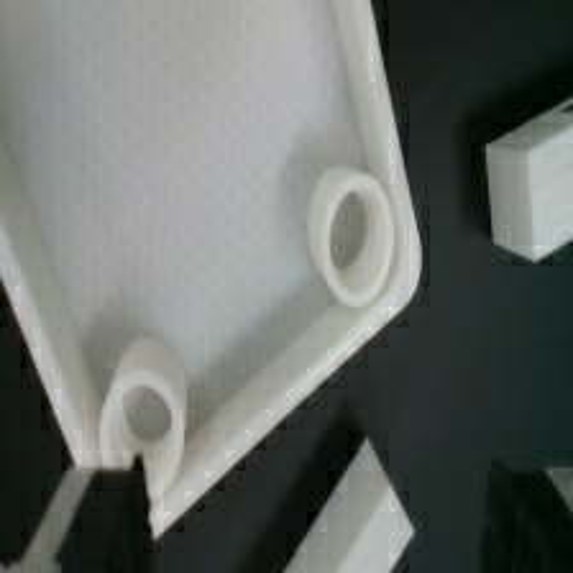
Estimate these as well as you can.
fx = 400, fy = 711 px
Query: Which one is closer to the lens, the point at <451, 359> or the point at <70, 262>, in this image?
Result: The point at <70, 262>
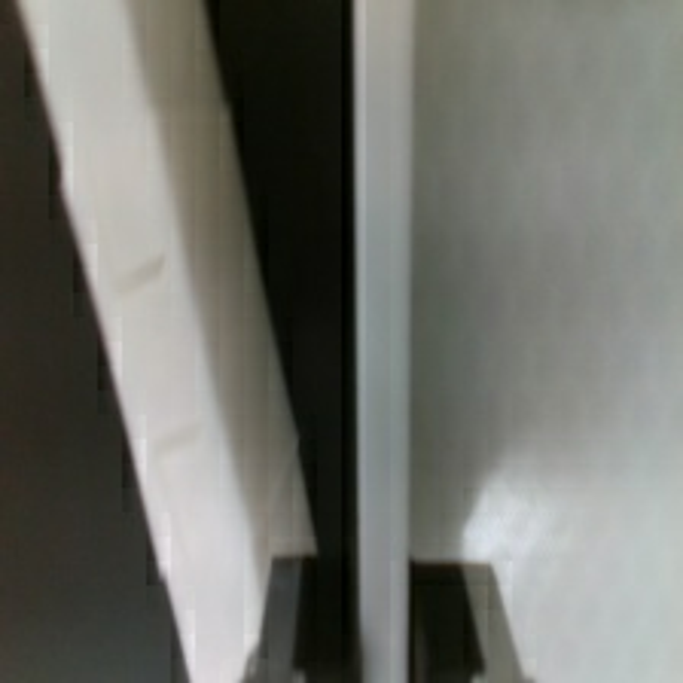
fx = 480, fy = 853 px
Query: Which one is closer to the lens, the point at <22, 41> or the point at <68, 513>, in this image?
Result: The point at <22, 41>
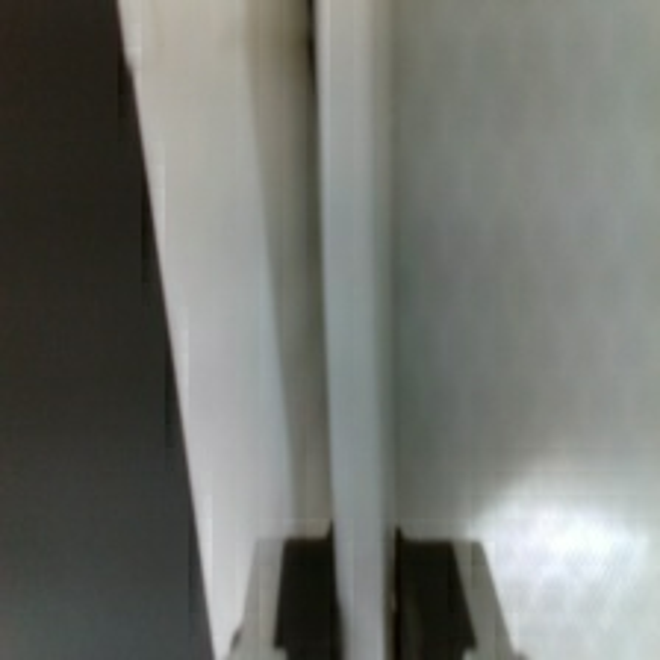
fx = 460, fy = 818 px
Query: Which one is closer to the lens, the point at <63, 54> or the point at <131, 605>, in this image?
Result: The point at <63, 54>
